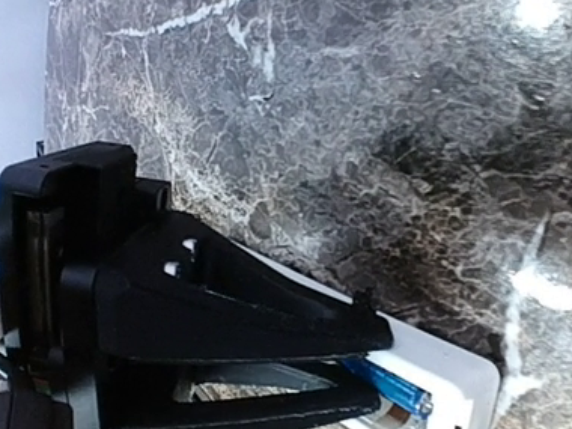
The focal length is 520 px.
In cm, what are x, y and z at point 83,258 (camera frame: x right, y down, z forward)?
(-5.2, 1.1, 12.5)

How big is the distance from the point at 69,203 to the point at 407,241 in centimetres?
9.7

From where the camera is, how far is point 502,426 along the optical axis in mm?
131

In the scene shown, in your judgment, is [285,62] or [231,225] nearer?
[285,62]

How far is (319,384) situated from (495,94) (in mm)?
95

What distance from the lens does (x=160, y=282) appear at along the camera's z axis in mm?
117

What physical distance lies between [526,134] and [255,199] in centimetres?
12.6

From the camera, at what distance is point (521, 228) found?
0.12m

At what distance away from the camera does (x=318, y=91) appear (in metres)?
0.18

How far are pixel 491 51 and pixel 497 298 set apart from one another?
0.07m

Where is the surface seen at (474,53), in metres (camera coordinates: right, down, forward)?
(0.049, -0.042, 0.124)

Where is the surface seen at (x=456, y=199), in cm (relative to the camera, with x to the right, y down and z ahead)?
(4.7, -0.4, 13.6)

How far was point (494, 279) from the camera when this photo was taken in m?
0.13

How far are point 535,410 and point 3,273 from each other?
0.14m

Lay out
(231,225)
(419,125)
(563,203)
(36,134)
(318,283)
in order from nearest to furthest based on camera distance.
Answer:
(563,203)
(419,125)
(318,283)
(231,225)
(36,134)

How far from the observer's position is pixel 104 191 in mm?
126

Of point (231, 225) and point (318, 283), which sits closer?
point (318, 283)

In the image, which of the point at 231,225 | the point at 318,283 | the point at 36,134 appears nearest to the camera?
the point at 318,283

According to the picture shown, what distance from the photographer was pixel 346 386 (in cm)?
14.4

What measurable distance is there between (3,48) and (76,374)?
597mm

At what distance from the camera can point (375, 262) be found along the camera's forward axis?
165mm

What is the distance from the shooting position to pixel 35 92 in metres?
0.61
